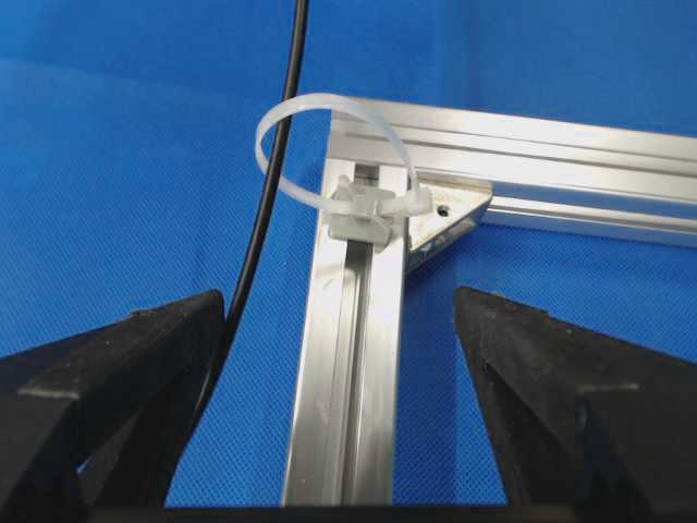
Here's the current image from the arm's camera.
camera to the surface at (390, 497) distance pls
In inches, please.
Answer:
8in.
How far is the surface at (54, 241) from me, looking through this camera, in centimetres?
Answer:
25cm.
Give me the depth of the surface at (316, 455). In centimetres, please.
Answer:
20cm.
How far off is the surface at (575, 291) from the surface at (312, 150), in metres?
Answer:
0.11m.
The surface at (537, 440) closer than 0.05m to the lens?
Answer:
No.
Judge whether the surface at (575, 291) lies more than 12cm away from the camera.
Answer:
Yes.
